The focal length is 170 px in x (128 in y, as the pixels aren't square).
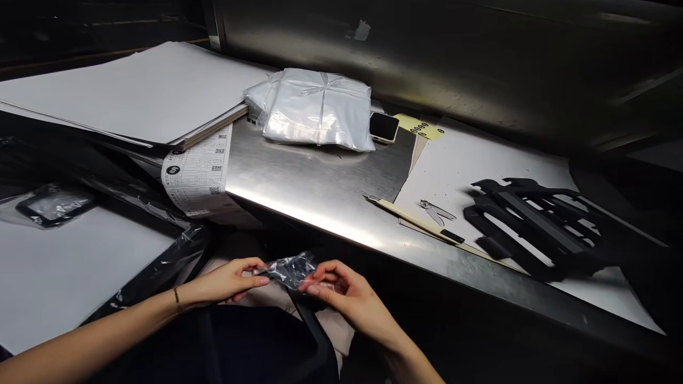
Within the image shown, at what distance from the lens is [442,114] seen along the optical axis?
1.920ft

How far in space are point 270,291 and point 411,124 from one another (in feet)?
2.069

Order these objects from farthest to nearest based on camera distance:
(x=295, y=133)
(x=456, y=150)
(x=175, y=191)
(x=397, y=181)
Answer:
(x=456, y=150), (x=397, y=181), (x=295, y=133), (x=175, y=191)

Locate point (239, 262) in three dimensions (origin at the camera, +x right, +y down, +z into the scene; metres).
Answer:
(-0.145, 0.138, 0.219)

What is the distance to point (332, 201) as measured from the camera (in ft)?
0.885

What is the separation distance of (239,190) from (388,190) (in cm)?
24.6

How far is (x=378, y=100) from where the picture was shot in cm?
54.8

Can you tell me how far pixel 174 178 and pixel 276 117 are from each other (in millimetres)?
225

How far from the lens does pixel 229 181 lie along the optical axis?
21.6 cm

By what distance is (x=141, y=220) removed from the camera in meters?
0.314

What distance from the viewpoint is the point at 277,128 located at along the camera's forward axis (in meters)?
0.289

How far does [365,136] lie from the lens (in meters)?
0.363

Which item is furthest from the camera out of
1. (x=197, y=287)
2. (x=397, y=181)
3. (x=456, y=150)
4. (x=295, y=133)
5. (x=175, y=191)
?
(x=456, y=150)

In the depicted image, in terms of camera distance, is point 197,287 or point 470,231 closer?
point 197,287

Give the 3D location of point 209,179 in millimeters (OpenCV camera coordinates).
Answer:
(-188, -25, 203)

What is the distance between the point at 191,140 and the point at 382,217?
0.333 meters

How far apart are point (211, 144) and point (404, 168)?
1.207 feet

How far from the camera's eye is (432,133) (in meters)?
0.515

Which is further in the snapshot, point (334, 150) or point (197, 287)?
point (334, 150)

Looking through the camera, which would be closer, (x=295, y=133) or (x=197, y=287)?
(x=197, y=287)

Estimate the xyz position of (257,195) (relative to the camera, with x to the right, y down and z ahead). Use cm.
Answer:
(-11.7, 0.6, 22.3)

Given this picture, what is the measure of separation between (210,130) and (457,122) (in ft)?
2.121

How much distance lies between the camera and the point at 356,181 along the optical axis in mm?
314
